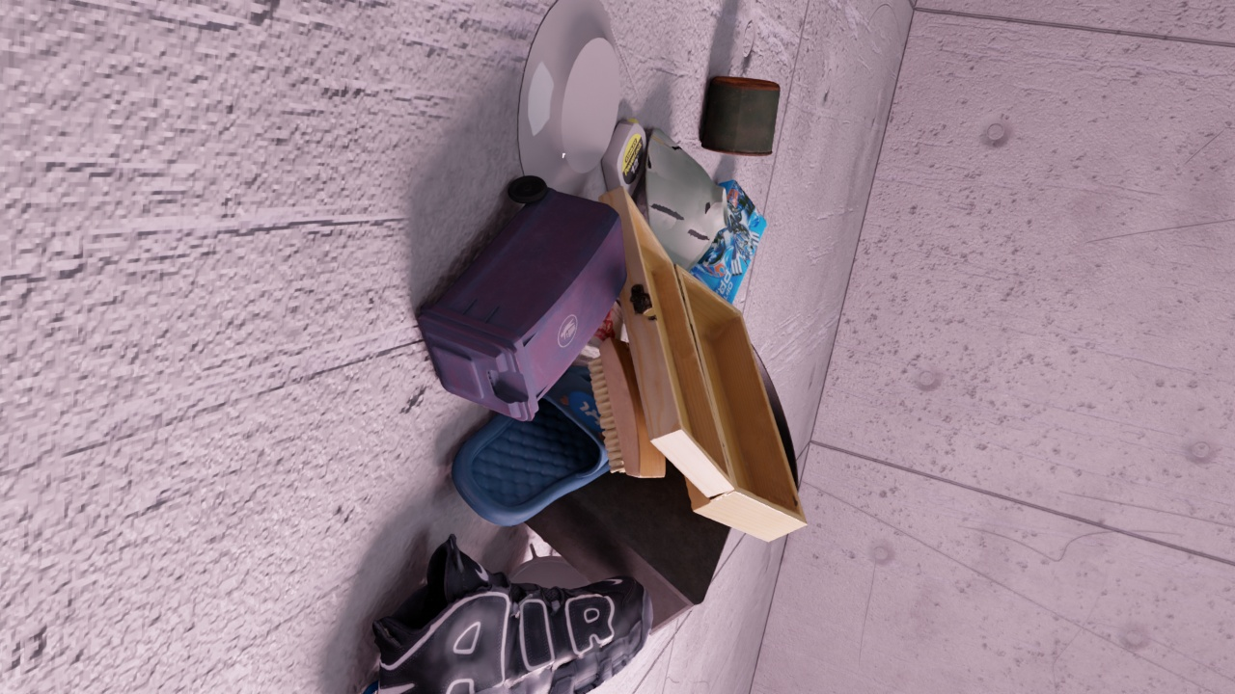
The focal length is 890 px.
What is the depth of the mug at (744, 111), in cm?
104.8
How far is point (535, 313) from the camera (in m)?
0.598
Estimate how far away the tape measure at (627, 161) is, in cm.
83.7
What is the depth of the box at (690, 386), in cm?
78.4
